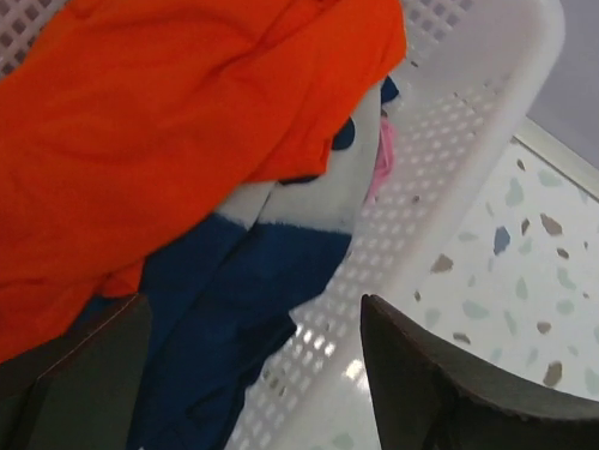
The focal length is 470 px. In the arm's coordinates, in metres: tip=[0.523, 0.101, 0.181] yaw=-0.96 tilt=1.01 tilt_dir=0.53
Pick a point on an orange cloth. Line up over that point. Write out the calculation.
Orange cloth: pixel (206, 69)
Where the gripper would land: (237, 306)
Gap right in the picture ≈ -0.020 m
Gap up in the picture ≈ 0.116 m
Picture right, in the arm's axes = (cos(yaw), sin(yaw)) = (cos(-0.96), sin(-0.96)) = (0.574, -0.819)
Picture up, in the arm's axes = (-sin(yaw), cos(yaw)) = (0.819, 0.574)
Move = gap right × picture right + gap up × picture up = -0.020 × (0.574, -0.819) + 0.116 × (0.819, 0.574) = (0.084, 0.083) m
New position = tip + move = (0.523, 0.101) + (0.084, 0.083) = (0.607, 0.184) m
Distance to move = √(0.084² + 0.083²) = 0.118 m
Lined up to begin with (within 0.02 m)? 0.118 ≥ 0.02, so no
